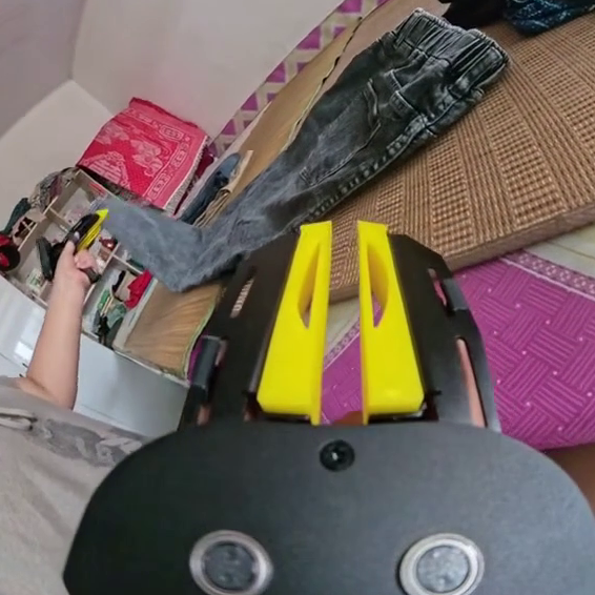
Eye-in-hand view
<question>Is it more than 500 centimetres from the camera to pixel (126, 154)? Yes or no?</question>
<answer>no</answer>
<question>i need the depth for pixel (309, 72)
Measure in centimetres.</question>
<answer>130.0 centimetres.</answer>
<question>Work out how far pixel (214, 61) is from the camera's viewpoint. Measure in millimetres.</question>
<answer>1809 millimetres from the camera.</answer>
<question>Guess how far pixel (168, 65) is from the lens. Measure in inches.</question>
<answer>About 75.0 inches from the camera.</answer>
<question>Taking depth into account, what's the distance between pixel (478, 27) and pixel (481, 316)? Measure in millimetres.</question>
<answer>Just about 506 millimetres.</answer>
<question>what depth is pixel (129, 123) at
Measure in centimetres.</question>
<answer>221.8 centimetres from the camera.</answer>
